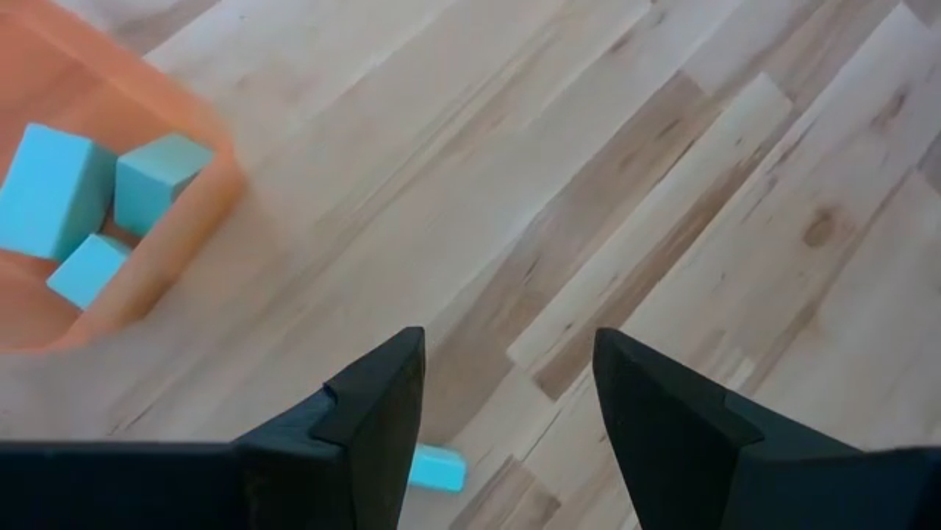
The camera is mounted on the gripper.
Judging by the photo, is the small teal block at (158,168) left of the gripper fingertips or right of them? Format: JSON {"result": "left"}
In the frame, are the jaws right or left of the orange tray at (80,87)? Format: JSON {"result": "right"}
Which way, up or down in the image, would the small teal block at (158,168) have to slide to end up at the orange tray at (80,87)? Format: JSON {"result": "up"}
